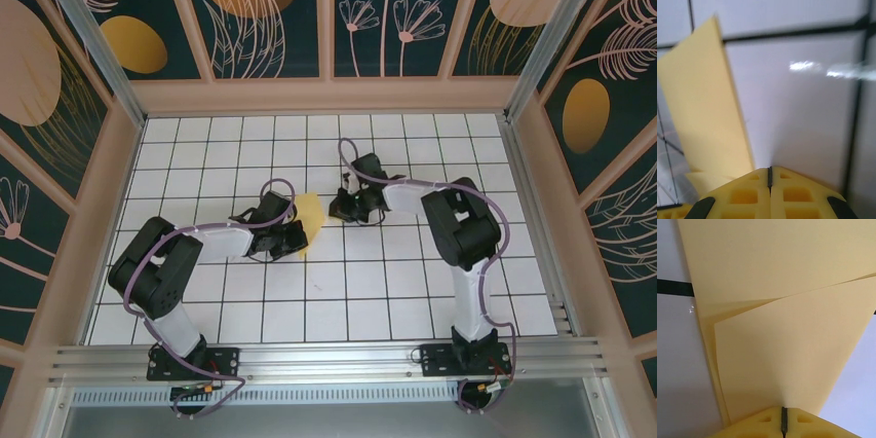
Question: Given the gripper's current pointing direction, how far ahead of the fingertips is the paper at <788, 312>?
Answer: 1.3cm

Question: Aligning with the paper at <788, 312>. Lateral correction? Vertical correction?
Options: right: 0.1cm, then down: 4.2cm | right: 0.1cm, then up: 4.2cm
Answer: right: 0.1cm, then up: 4.2cm

